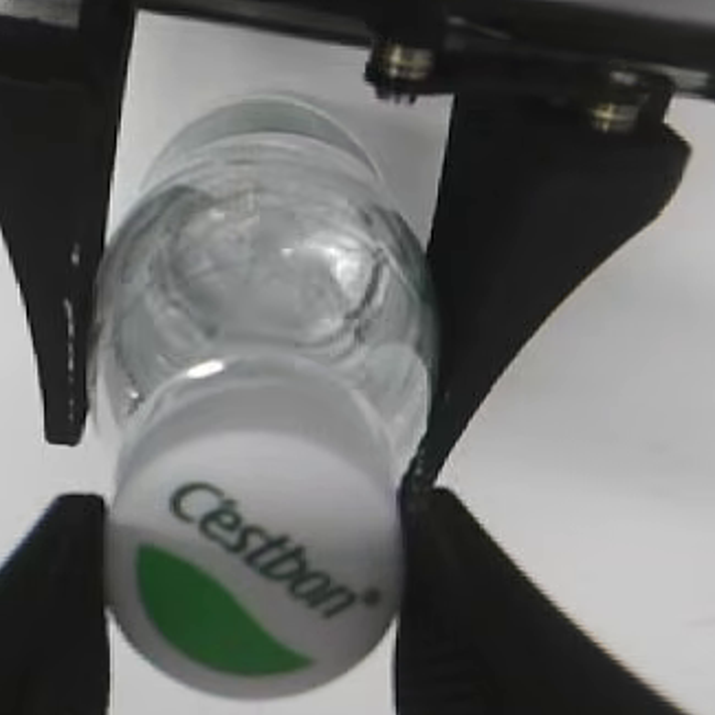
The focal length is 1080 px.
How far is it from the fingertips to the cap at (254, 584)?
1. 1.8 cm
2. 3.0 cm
1
